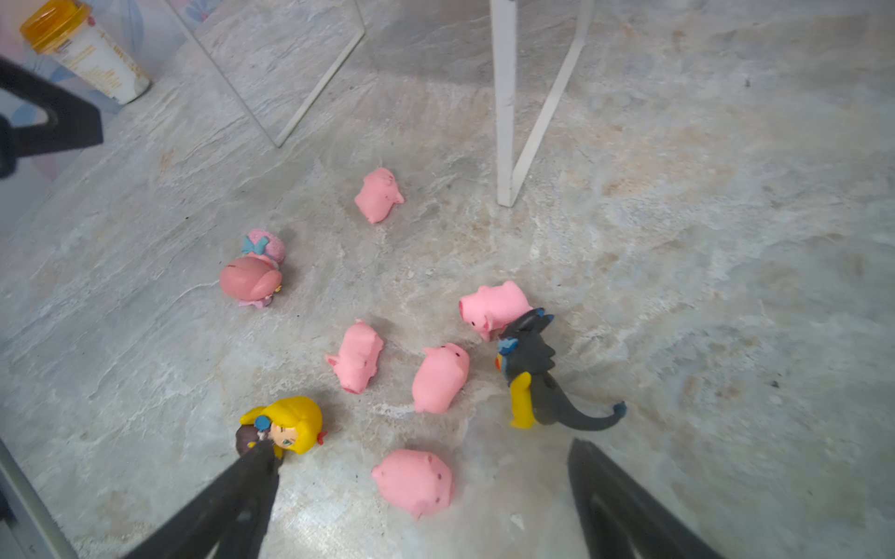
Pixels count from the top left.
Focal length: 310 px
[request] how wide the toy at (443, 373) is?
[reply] 31 mm
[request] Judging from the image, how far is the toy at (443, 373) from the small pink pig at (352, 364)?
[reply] 63 mm
